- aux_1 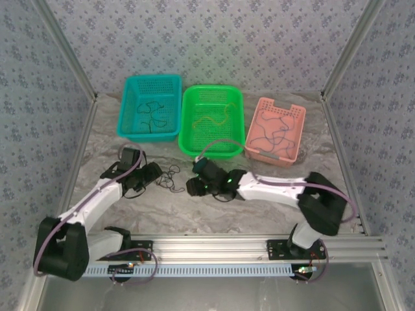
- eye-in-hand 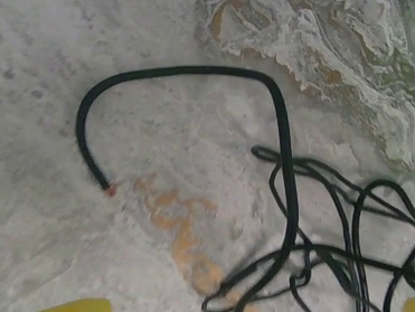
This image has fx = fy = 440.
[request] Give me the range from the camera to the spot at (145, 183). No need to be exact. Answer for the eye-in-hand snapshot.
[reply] 0.13 m.
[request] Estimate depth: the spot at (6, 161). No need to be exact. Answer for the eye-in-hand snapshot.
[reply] 0.12 m.
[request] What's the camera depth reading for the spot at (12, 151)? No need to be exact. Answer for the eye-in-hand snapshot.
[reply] 0.12 m.
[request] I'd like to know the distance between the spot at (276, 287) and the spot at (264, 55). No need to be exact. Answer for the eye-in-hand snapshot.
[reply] 0.08 m.
